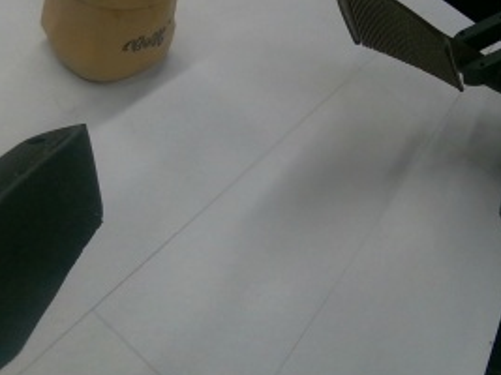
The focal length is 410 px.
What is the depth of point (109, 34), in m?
0.244
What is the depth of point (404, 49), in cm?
22.0
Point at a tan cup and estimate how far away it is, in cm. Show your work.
Location: (107, 25)
Edge pixels: (42, 16), (173, 16)
Size in the image = 173 - 42 = 131 px
Actual size: about 8.0 cm
Distance = focal length * actual size / size in the image = 410 * 8.0 / 131 = 25.0 cm
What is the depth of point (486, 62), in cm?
27.4
